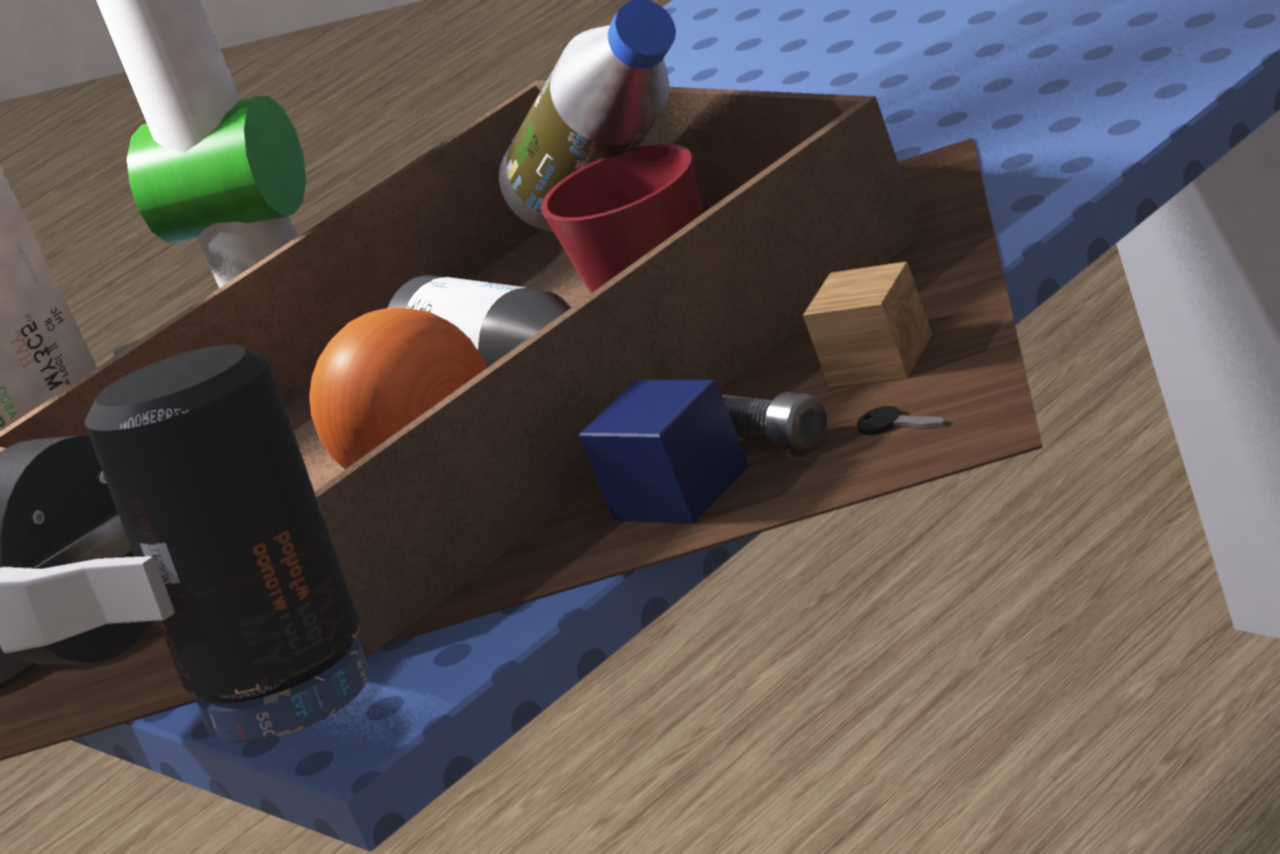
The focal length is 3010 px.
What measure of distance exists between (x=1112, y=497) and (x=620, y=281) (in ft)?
4.513

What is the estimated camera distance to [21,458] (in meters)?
1.055

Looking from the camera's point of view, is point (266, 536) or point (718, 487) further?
point (718, 487)

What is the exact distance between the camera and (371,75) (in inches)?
176.80

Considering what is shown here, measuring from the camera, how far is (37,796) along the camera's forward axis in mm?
2846

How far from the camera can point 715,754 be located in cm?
249.6

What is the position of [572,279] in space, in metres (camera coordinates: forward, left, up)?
(1.554, 0.035, 0.076)

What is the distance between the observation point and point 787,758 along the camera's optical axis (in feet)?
8.048

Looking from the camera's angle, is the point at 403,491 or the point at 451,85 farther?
the point at 451,85

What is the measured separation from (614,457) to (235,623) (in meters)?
0.312

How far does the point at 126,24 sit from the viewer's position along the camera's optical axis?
1504 millimetres

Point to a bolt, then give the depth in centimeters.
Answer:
[781,419], 128.8 centimeters

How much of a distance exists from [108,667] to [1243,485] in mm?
1175

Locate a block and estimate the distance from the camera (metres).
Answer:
(664, 450), 1.260 metres

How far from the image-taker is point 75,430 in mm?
1459

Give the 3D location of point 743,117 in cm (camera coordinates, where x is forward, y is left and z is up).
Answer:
(150.1, -5.2, 15.4)

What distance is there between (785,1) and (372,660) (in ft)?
2.305

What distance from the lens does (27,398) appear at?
4.932ft

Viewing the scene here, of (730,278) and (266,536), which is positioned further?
(730,278)
